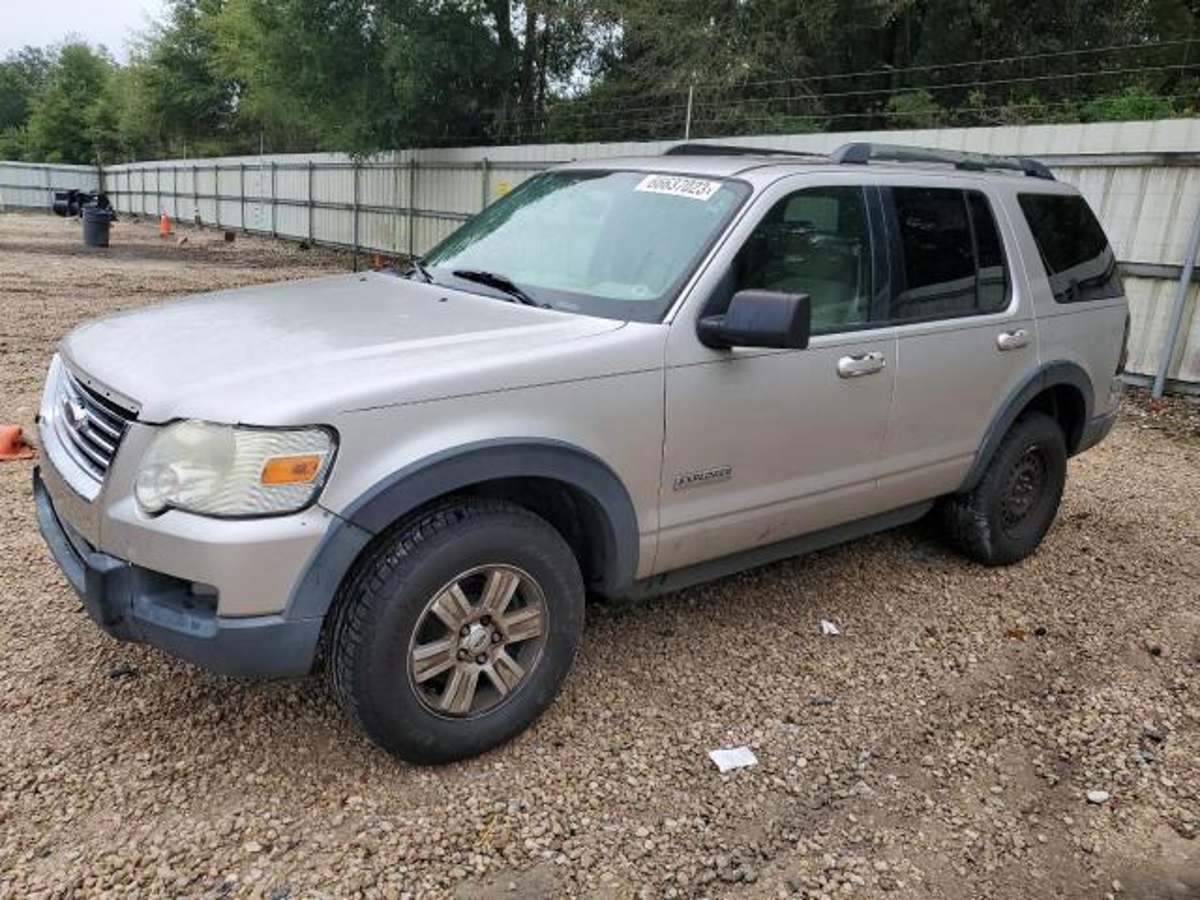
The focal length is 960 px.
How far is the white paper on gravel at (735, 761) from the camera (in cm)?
316.2
